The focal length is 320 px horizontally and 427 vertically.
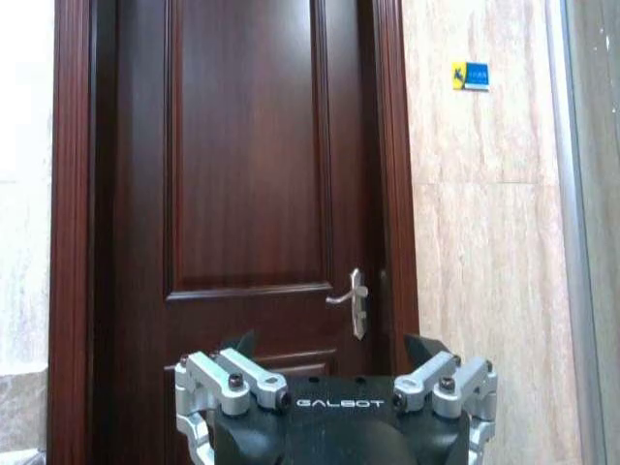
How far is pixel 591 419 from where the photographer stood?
0.849 m

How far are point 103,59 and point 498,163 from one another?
1.039 m

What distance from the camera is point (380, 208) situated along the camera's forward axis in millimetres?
842

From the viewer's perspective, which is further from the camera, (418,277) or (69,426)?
(418,277)

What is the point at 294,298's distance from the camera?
848mm

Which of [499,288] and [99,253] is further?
[499,288]

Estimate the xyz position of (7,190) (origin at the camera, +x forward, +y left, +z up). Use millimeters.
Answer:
(659, 644, 67)

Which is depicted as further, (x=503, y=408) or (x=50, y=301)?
(x=503, y=408)

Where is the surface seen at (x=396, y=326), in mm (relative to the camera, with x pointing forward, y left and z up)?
(782, -204, -174)

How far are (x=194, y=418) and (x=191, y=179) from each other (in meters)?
0.739

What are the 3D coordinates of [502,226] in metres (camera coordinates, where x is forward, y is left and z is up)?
(0.878, -0.525, 0.016)

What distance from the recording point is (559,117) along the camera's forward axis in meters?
0.938

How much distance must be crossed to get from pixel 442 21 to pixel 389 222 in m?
0.476

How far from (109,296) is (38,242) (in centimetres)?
15.9

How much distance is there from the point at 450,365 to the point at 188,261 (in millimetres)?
765

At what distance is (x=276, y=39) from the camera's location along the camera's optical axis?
893 millimetres

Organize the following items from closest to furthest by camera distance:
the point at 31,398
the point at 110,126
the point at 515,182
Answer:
1. the point at 31,398
2. the point at 110,126
3. the point at 515,182

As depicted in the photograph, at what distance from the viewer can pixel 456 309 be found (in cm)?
83.0

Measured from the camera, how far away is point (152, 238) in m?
0.789

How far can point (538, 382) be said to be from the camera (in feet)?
2.810

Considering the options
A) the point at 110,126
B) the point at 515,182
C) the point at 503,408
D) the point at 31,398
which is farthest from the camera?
the point at 515,182

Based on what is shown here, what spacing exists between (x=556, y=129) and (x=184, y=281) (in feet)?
3.657

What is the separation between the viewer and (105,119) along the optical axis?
0.730m
